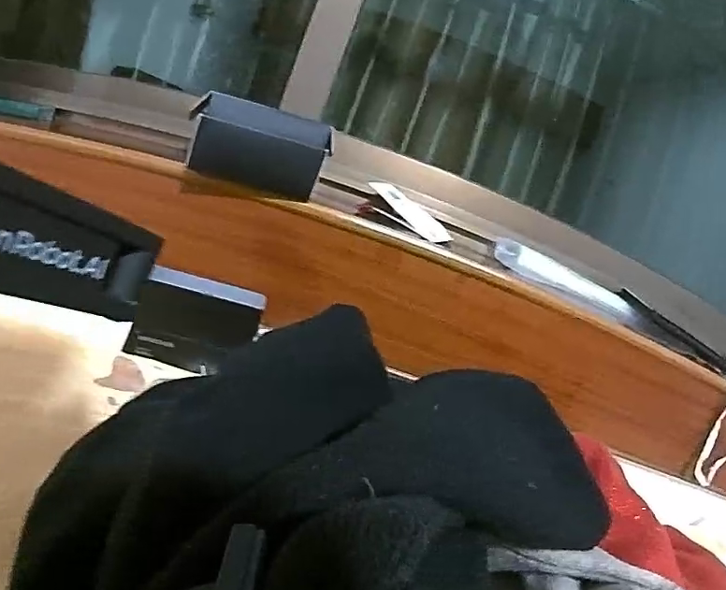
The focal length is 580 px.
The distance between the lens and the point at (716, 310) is 58.2 cm.
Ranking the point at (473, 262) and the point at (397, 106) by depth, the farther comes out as the point at (397, 106).
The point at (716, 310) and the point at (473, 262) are 34.9 cm apart.
